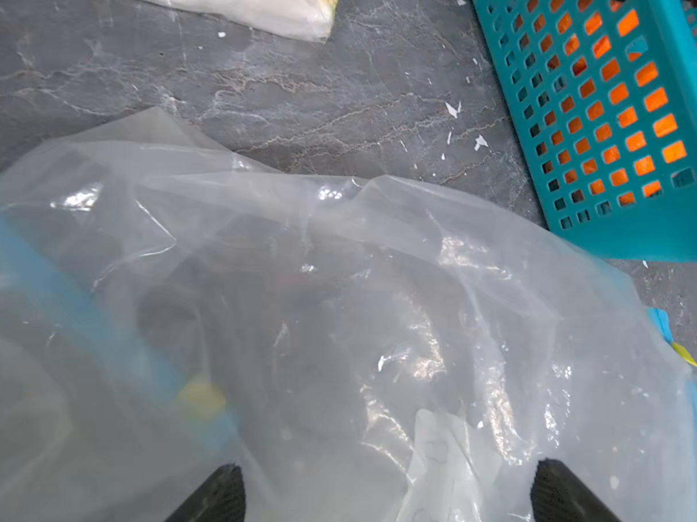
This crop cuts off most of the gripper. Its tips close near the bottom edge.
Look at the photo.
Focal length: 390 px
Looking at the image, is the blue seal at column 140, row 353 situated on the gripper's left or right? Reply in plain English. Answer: Horizontally, the blue seal at column 140, row 353 is offset from the gripper to the left.
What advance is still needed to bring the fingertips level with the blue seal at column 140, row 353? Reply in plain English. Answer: Along the tool axis, the blue seal at column 140, row 353 sits beyond the tool tip by 4.6cm.
